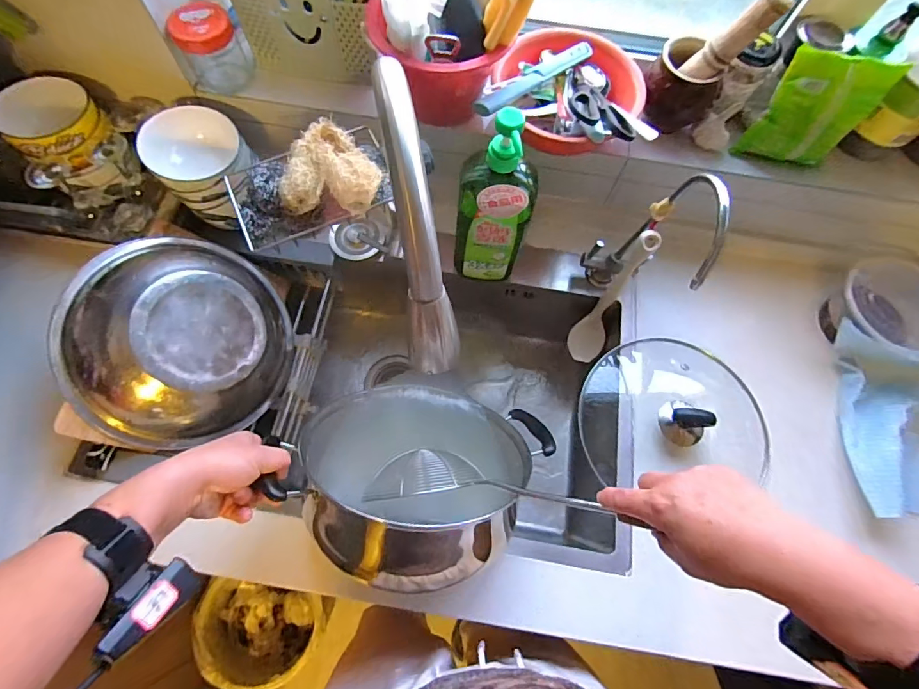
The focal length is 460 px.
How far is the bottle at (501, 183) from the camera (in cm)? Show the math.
Opposite edges: (504, 107), (492, 282)
Physical span ~ 21.8 cm
Span in pixels = sqrt((504 - 492)**2 + (282 - 107)**2) = 175 px
Distance = focal length * physical span / span in pixels = 460 * 21.8 / 175 = 57.3 cm
